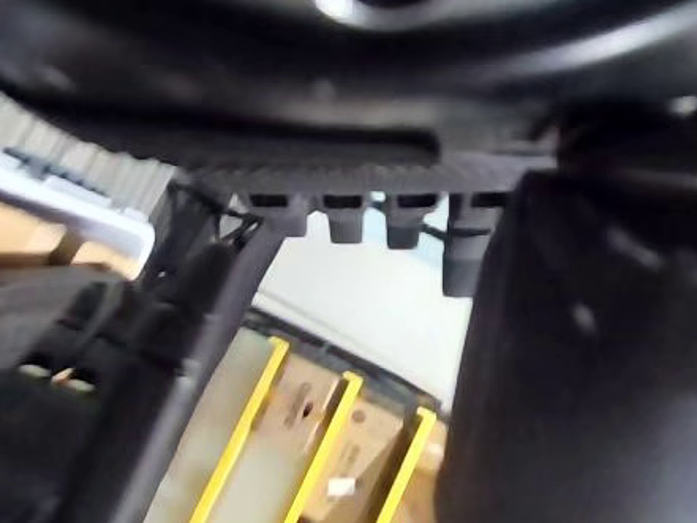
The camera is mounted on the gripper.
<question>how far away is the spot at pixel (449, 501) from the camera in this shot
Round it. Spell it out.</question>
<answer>Six centimetres</answer>
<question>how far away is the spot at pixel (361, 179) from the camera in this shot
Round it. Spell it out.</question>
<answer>Seven centimetres</answer>
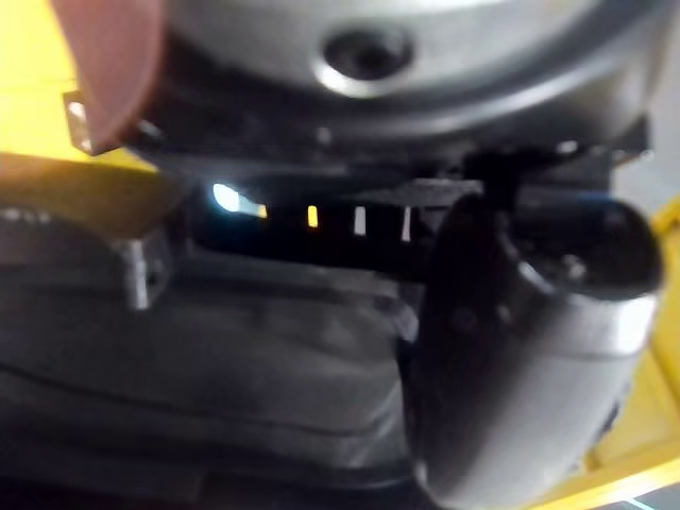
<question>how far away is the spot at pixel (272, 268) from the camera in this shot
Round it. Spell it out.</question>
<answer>Ten centimetres</answer>
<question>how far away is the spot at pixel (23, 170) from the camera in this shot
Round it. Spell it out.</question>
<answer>Eight centimetres</answer>
